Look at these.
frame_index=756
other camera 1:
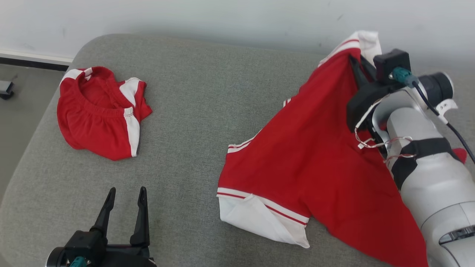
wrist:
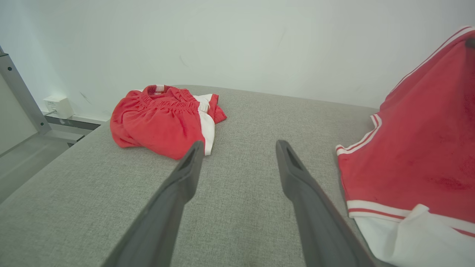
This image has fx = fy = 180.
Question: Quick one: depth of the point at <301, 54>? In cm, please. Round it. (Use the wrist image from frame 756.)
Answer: 53

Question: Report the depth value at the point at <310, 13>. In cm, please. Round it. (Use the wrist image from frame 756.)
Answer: 48

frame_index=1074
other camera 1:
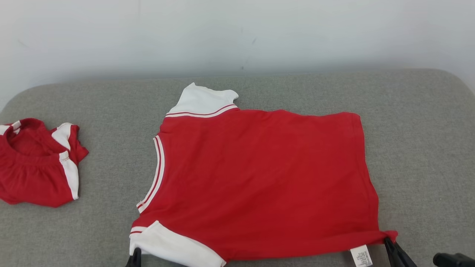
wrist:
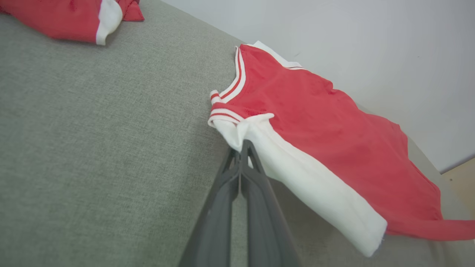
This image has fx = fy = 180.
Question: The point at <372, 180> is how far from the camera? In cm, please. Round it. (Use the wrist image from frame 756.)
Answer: 21

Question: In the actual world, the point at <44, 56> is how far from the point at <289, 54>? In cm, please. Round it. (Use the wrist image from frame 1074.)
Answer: 60

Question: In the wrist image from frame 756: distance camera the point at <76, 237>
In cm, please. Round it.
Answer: 16

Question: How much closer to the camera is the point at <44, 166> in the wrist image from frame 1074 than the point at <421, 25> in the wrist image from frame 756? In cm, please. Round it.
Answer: 34

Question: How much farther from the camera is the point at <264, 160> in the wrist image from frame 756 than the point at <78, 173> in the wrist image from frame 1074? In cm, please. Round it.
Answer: 13

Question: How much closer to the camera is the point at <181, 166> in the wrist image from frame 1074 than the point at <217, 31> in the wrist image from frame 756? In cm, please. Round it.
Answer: 38

